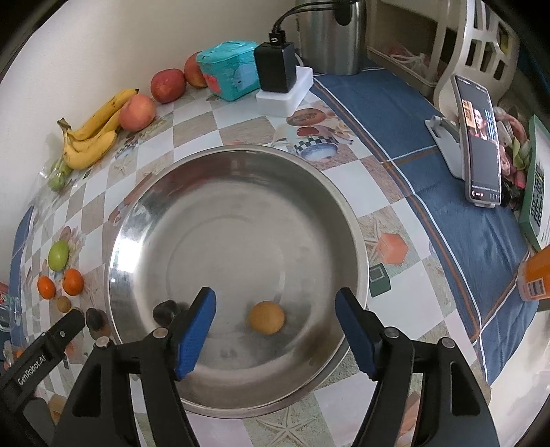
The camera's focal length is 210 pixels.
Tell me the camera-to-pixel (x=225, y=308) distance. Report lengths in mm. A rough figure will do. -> 170mm.
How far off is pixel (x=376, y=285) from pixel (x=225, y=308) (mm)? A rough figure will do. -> 130mm.
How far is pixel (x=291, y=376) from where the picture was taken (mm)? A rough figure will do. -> 128mm.
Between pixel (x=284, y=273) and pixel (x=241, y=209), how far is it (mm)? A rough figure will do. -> 75mm.
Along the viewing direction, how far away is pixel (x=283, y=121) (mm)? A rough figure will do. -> 245mm.
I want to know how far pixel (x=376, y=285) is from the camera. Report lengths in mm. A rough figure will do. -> 159mm.
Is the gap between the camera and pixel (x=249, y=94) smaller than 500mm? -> Yes.
